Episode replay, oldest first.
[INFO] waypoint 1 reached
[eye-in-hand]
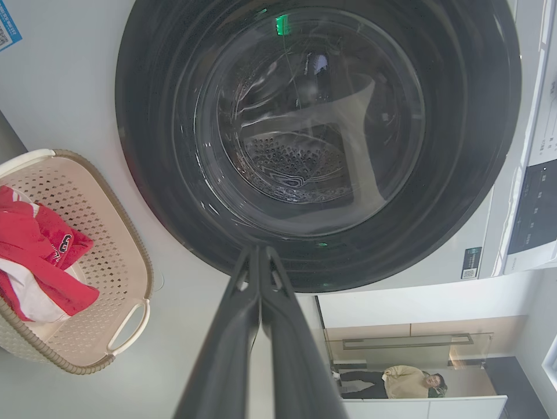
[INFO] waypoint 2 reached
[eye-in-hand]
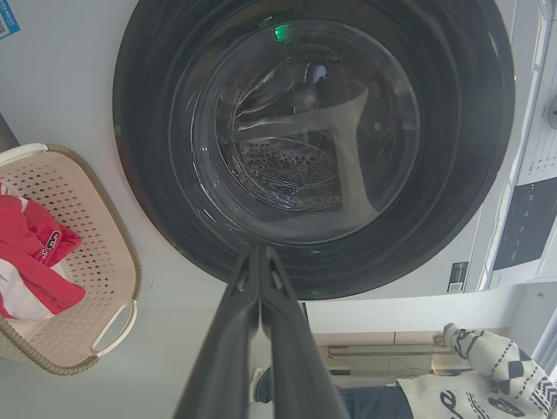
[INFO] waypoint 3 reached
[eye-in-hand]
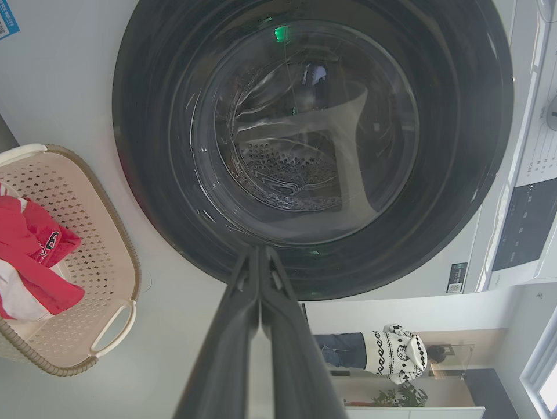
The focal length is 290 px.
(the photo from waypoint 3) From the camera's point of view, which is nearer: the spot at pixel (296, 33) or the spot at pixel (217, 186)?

The spot at pixel (296, 33)

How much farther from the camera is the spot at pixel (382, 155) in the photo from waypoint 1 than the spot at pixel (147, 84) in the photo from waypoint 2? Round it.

9 cm

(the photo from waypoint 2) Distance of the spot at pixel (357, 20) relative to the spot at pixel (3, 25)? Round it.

40 cm

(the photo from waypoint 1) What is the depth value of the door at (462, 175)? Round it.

34 cm

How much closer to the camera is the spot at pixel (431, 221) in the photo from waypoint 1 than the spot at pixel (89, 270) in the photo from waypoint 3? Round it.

7 cm

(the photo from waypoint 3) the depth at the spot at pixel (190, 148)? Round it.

37 cm

